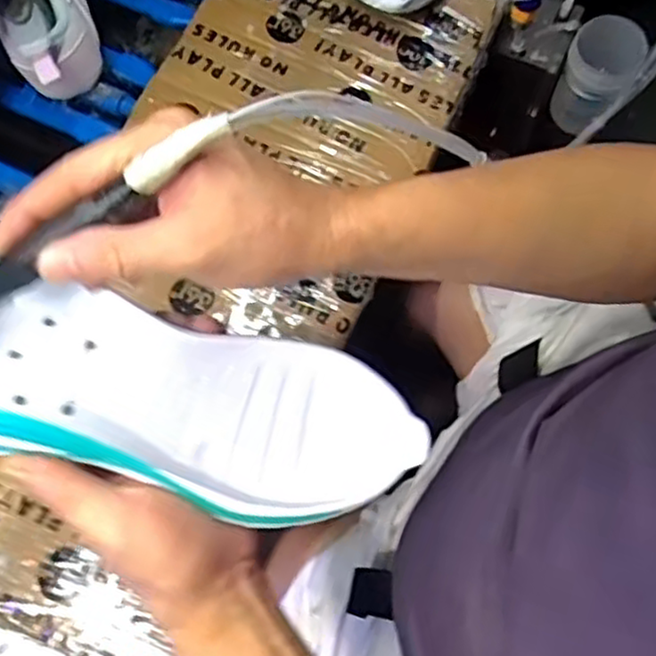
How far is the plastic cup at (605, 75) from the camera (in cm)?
74.9
